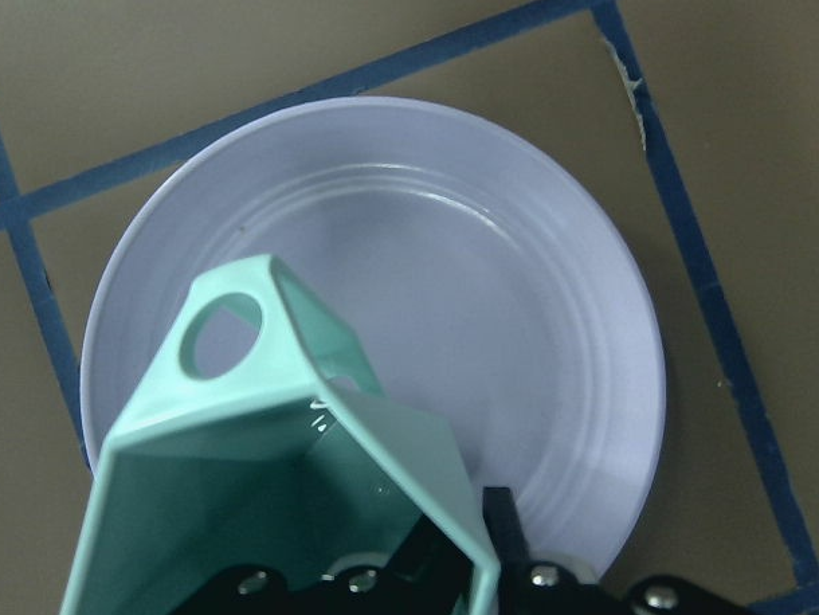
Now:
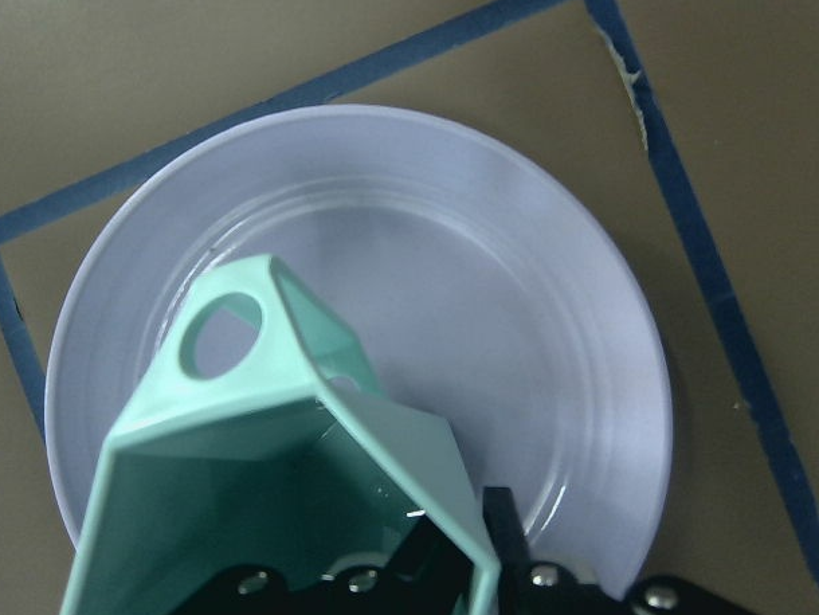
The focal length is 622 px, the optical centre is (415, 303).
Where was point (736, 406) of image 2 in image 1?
[719, 384]
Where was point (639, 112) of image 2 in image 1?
[639, 115]
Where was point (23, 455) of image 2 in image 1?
[48, 421]
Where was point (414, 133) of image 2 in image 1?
[438, 126]
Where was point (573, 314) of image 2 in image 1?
[577, 296]
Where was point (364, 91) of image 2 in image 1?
[388, 86]
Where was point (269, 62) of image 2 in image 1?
[300, 56]
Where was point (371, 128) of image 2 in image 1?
[399, 119]
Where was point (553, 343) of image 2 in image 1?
[558, 322]
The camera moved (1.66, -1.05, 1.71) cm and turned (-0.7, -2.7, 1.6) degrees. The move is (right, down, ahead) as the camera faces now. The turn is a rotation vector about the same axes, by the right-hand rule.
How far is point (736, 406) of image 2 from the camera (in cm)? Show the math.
Match in image 1: (719, 384)
Lens distortion: small
Without the rotation = (719, 384) rotated by (0.7, 2.7, -1.6) degrees = (758, 369)
Disparity in y = 369 − 406 = -37 px
Pixels from centre = 369 − 303 = 66 px
Depth = (focal length × move down − pixels from centre × move ahead) ÷ disparity = (622 × (-1.05) − 66 × 1.71) ÷ (-37) = (-653.1 − 112.86) ÷ (-37) = -765.96 ÷ (-37) = 20.7 cm
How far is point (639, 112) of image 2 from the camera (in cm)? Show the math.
Match in image 1: (639, 115)
Lens distortion: small
Without the rotation = (639, 115) rotated by (0.7, 2.7, -1.6) degrees = (668, 96)
Disparity in x = 668 − 639 = 29 px
Pixels from centre = 668 − 415 = 253 px
Depth = (focal length × move right − pixels from centre × move ahead) ÷ disparity = (622 × 1.66 − 253 × 1.71) ÷ 29 = (1032.52 − 432.63) ÷ 29 = 599.89 ÷ 29 = 20.7 cm
